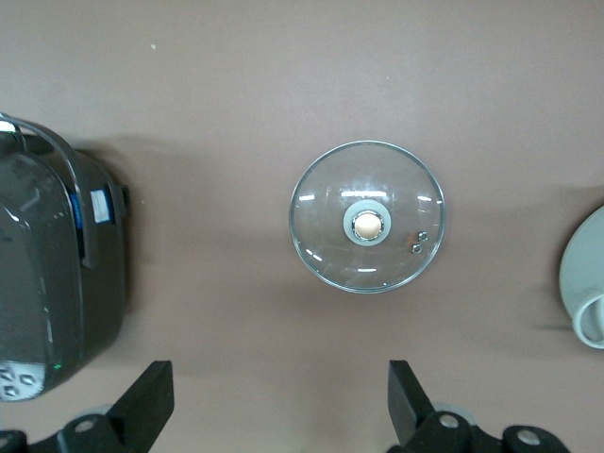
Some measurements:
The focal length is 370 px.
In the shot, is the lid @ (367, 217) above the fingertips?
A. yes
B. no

A. yes

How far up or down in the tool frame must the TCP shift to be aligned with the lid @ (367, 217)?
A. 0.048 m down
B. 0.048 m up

B. 0.048 m up

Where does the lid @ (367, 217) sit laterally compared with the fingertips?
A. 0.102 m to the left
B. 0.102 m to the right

B. 0.102 m to the right

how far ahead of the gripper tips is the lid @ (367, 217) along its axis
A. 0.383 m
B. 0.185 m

A. 0.383 m

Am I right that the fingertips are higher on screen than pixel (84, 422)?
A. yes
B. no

A. yes

